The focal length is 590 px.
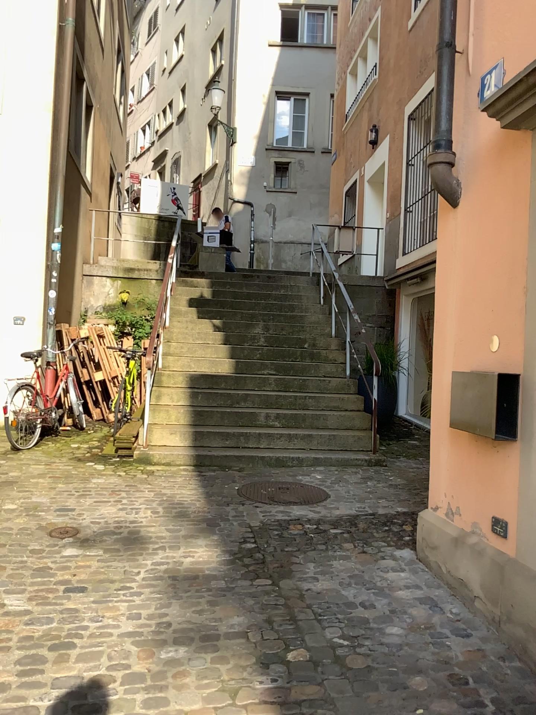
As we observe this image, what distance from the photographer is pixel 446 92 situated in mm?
3266

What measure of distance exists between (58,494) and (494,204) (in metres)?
3.47

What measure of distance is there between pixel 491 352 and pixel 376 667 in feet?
4.78

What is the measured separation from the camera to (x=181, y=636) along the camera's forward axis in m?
2.44

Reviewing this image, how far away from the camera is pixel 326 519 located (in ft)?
12.9

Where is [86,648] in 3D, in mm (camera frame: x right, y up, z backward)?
(-720, -1154, -2338)

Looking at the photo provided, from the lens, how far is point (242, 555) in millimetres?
3303

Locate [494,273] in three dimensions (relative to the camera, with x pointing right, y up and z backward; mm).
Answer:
(1054, 382, -2775)

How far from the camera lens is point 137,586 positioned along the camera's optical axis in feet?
9.43

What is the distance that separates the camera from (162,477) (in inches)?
189

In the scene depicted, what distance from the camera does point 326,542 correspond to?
3.54 meters

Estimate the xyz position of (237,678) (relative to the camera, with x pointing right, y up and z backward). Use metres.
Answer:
(-0.12, -1.19, -2.17)

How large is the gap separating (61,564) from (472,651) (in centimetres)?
204

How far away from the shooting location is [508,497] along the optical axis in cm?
257

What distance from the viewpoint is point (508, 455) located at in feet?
8.47

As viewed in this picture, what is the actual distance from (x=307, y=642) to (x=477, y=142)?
2.43m

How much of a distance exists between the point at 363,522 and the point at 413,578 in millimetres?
829
